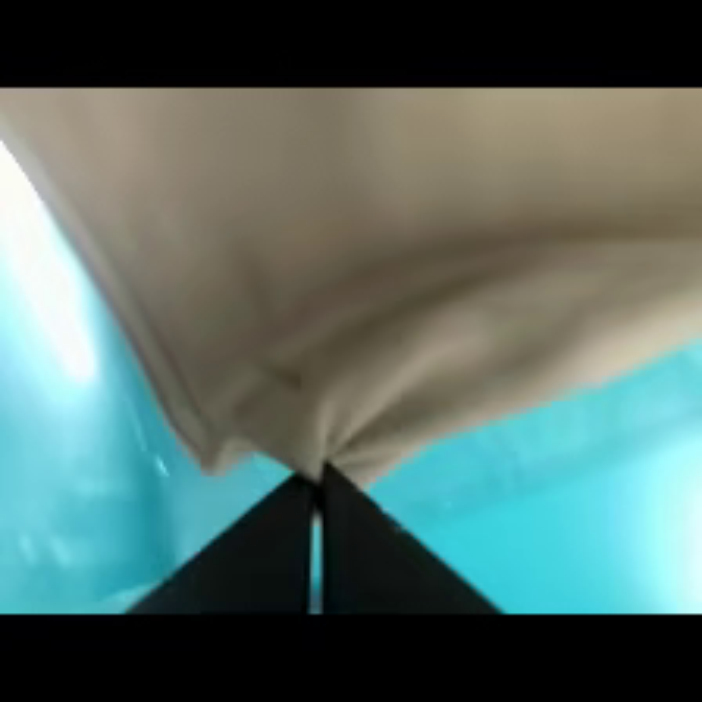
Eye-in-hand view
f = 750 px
Find the depth of point (20, 427). Measure in cm. Leave out the unit.
=> 26
Give the depth of point (42, 380) relative to the camera. Measure in cm. Leave out the unit.
=> 25
How far back from the lens is point (51, 402)? Measure in cm. Leave out the unit.
=> 26
What distance separates point (76, 543) from the camera? Measure in cm. Leave out the unit.
=> 28
From this vantage point, how far off is point (67, 336)? Measure in cm. Leave out the unit.
=> 25
Is it more than 34 centimetres from the camera to point (32, 390)? (Y/N)
=> N
Let me check the distance from point (42, 380) to point (20, 427). Measure in cm. Leave out the unit.
=> 2
